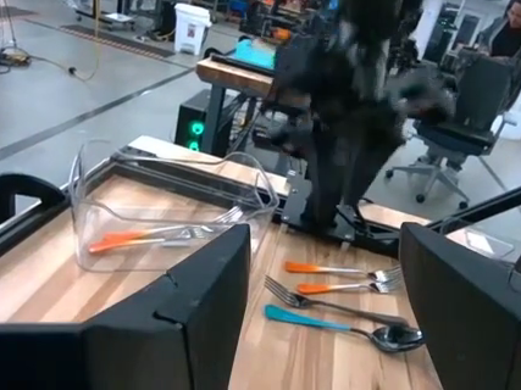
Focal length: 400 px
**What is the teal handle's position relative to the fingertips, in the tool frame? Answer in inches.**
Looks like 1.3 inches left, 10.9 inches down and 12.1 inches forward.

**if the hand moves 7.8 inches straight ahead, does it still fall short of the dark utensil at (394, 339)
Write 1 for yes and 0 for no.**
1

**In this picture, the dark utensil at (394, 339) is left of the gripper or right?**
Right, no doubt.

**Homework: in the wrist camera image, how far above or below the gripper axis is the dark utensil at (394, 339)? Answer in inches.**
Nudge it 12.1 inches down.

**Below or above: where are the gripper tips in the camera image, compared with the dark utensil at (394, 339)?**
In the camera image, the gripper tips are above the dark utensil at (394, 339).

